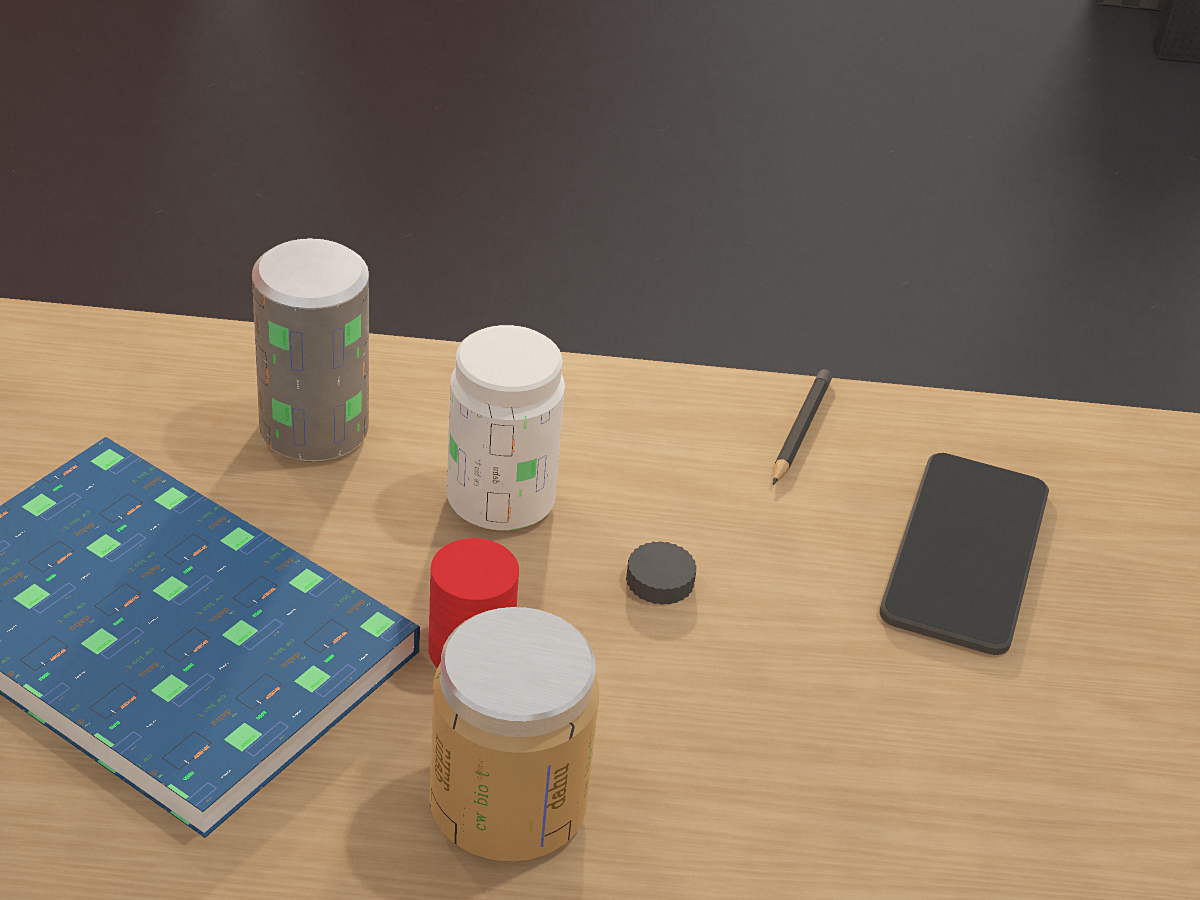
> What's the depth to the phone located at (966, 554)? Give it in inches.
45.0
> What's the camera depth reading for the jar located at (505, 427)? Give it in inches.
42.6
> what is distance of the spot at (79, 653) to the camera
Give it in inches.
40.0
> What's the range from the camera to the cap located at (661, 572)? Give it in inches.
43.6
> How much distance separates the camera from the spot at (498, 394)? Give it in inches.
42.1
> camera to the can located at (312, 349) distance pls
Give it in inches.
43.8
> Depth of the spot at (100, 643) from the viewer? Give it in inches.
40.2
